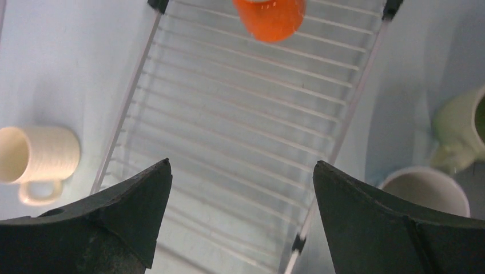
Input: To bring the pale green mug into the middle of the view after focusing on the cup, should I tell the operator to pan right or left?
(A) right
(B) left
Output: (A)
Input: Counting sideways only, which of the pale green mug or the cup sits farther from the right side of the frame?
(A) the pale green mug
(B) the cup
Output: (B)
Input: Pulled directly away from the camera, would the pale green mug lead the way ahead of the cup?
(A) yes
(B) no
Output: (B)
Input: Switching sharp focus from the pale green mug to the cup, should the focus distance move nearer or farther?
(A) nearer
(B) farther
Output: (B)
